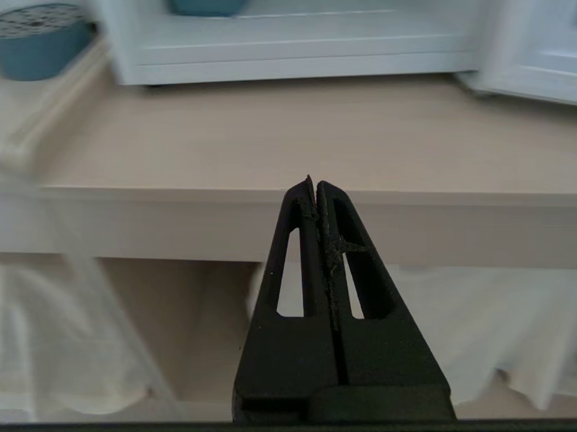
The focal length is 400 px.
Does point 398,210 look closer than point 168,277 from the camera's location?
Yes

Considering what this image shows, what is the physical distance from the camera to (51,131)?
1.130ft

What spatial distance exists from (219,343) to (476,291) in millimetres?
447

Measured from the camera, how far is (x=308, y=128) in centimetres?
37.2

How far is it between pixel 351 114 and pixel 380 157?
0.227 ft

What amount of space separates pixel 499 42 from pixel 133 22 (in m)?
0.328

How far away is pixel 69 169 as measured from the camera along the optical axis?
13.46 inches

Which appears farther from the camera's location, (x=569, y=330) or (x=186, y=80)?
(x=569, y=330)

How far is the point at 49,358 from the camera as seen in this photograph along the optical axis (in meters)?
0.667

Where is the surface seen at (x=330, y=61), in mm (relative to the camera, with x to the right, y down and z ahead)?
(41, -155, 404)

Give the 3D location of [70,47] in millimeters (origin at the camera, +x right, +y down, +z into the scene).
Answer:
(-254, -197, 466)

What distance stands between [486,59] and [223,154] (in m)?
0.249

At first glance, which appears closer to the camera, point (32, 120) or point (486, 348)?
point (32, 120)

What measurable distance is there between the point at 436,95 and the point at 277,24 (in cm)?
17.6

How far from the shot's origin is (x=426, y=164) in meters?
0.333

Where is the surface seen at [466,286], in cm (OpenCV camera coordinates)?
(23.7, 9.4, 54.2)

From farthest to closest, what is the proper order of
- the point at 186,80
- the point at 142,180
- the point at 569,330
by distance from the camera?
1. the point at 569,330
2. the point at 186,80
3. the point at 142,180

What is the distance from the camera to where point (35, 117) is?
348 millimetres

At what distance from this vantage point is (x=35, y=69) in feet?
1.496

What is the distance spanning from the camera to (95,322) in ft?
2.158

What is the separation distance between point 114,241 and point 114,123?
0.375ft

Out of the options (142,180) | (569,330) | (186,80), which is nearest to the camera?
(142,180)

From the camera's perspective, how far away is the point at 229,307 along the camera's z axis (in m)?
0.789
